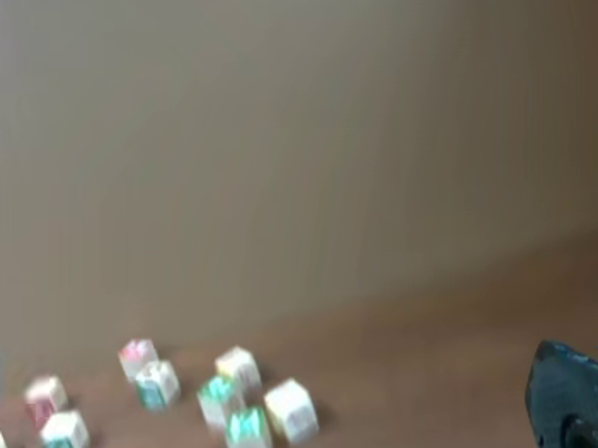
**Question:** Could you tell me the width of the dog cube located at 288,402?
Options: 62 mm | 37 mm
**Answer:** 37 mm

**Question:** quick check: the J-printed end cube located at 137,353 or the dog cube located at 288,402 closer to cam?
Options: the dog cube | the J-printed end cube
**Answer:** the dog cube

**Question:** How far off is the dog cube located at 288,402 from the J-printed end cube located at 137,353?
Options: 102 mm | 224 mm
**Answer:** 224 mm

